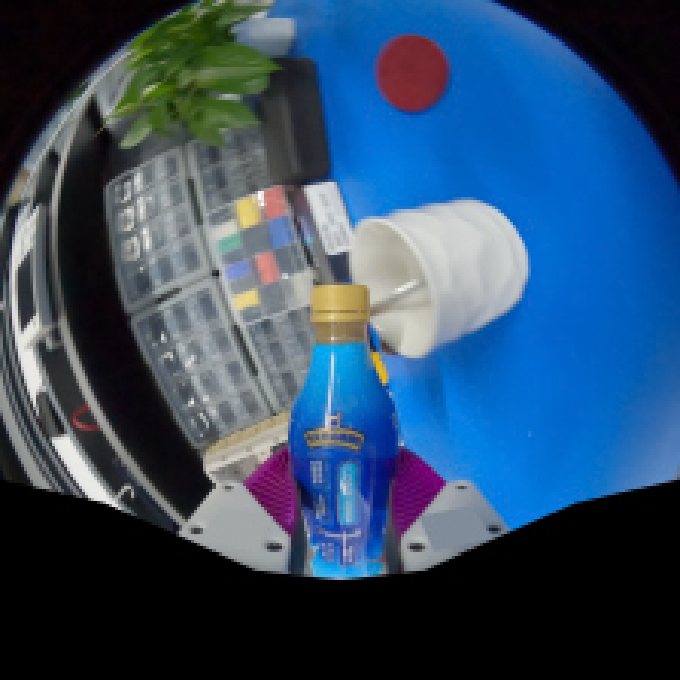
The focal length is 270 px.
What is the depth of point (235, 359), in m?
0.44
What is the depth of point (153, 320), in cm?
36.6
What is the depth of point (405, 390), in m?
0.39
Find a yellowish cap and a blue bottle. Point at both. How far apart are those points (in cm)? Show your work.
Yellowish cap: at (329, 302), depth ≈ 10.4 cm
Blue bottle: at (344, 420), depth ≈ 9.8 cm
Difference across the image ≈ 4.6 cm
Depth difference = 10.4 - 9.8 = 0.6 cm
Total distance = √(difference across the image² + depth difference²) = √(4.6² + 0.6²) = 4.6 cm
